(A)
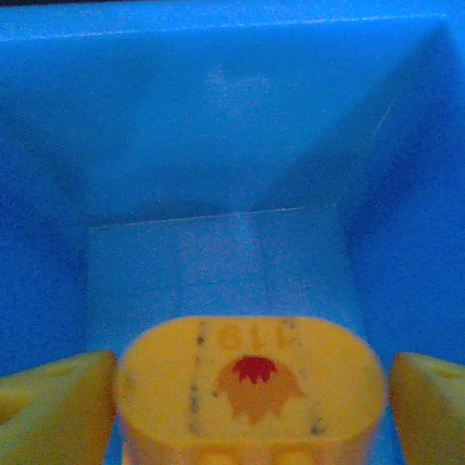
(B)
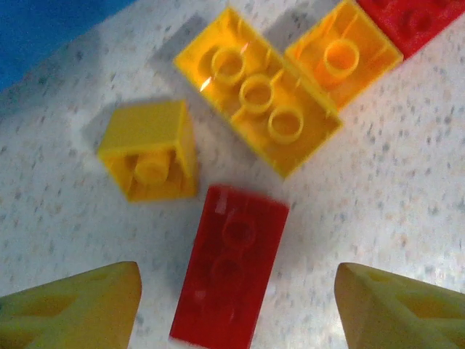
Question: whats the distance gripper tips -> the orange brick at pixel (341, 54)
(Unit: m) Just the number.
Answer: 0.091

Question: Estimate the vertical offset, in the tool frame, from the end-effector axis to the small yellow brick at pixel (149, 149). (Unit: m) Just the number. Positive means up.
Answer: 0.034

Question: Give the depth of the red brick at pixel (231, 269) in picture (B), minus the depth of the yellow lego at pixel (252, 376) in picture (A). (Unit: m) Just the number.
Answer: 0.030

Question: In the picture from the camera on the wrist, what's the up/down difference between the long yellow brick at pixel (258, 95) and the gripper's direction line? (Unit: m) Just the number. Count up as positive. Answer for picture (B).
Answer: 0.050

